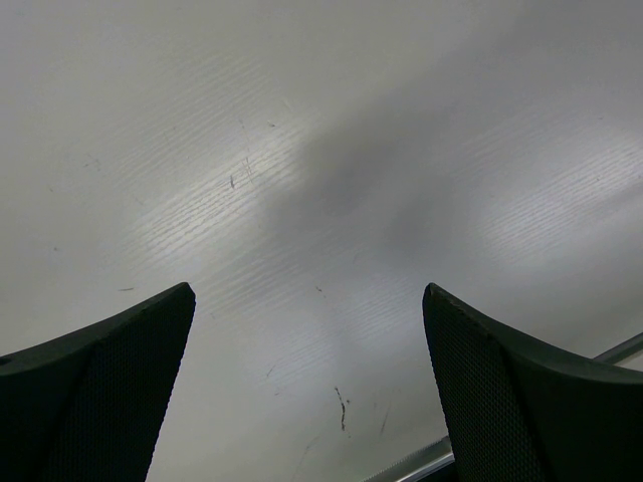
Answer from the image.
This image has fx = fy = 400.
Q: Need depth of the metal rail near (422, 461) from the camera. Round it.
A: 0.33 meters
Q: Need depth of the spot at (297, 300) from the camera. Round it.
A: 0.30 meters
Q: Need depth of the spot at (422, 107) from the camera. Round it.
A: 0.28 meters
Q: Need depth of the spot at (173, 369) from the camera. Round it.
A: 0.13 meters
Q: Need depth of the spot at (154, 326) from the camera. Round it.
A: 0.11 meters
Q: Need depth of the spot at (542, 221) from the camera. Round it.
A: 0.29 meters
